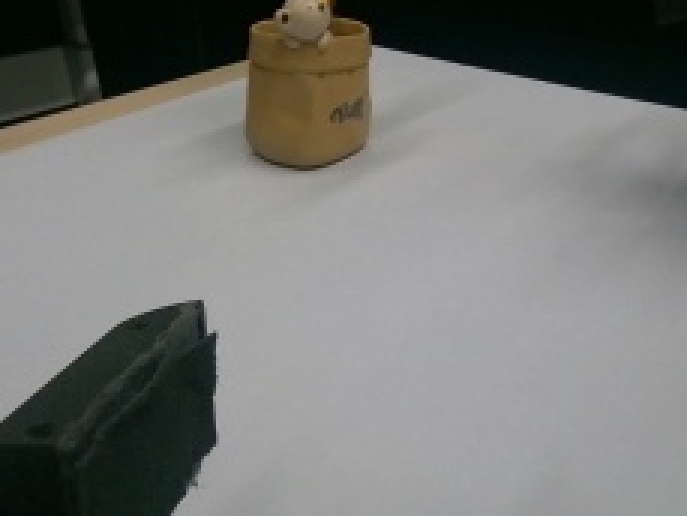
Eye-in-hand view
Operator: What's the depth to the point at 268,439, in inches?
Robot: Close to 9.0 inches.
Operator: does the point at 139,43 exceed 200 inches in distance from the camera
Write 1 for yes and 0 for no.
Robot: 0
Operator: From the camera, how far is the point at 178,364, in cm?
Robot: Depth: 8.8 centimetres.
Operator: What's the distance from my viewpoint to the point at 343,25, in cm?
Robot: 44.0 centimetres or so.
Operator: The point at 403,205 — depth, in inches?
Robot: Roughly 14.9 inches from the viewpoint.
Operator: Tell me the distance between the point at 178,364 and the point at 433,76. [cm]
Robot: That's roughly 54.4 centimetres.
